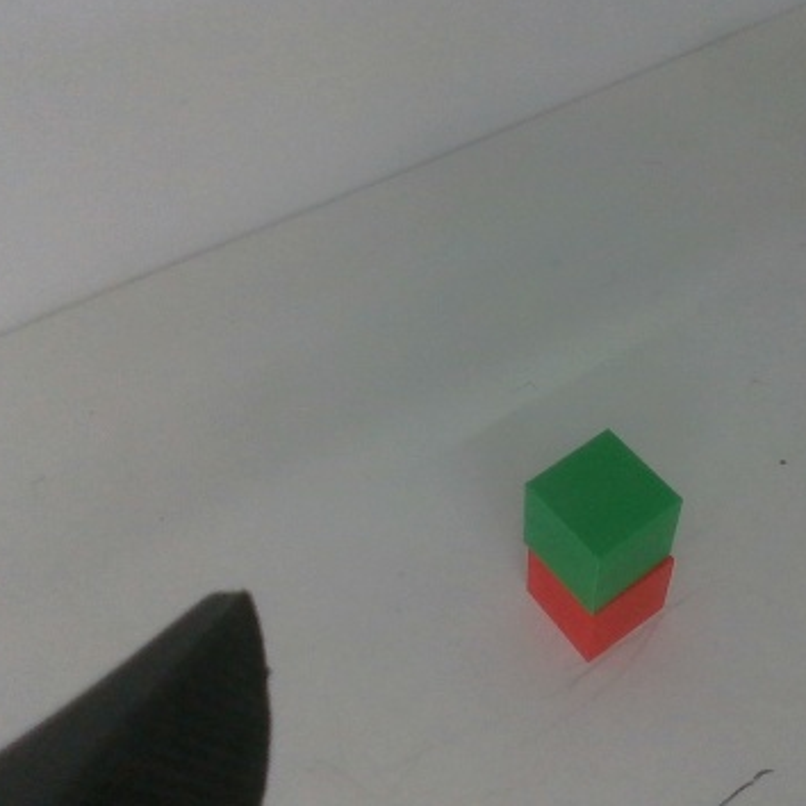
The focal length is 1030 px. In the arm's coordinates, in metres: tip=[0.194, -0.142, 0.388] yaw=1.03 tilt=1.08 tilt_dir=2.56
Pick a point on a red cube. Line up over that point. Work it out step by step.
Red cube: at (606, 618)
Where the gripper would land: below the picture
Gap right in the picture ≈ 0.039 m
Gap up in the picture ≈ 0.186 m
Picture right, in the arm's axes = (cos(yaw), sin(yaw)) = (cos(1.03), sin(1.03)) = (0.515, 0.857)
Picture up, in the arm's axes = (-sin(yaw), cos(yaw)) = (-0.857, 0.515)
Move = gap right × picture right + gap up × picture up = 0.039 × (0.515, 0.857) + 0.186 × (-0.857, 0.515) = (-0.139, 0.129) m
Target = tip + move = (0.194, -0.142) + (-0.139, 0.129) = (0.055, -0.013) m
Length of the move = √((-0.139)² + 0.129²) = 0.190 m
Lined up before the move (within 0.02 m)? 0.190 ≥ 0.02, so no
